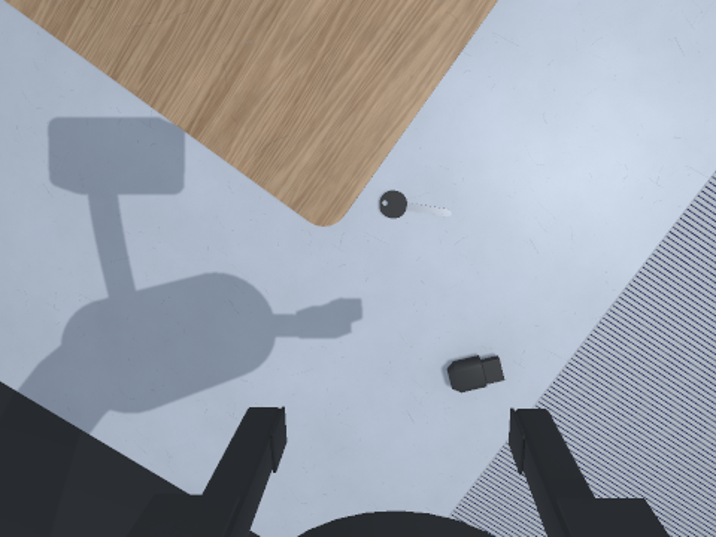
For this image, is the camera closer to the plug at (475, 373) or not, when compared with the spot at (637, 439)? Yep.
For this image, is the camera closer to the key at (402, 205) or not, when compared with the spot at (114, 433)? Yep.
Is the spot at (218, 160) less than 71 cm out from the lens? Yep.
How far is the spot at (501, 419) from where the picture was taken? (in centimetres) The range from the camera to the spot at (501, 419) is 39.3 cm.
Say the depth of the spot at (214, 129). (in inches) The spot at (214, 129) appears at a camera distance of 14.6 in.
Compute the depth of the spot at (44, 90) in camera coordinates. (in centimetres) The depth of the spot at (44, 90) is 38.2 cm.
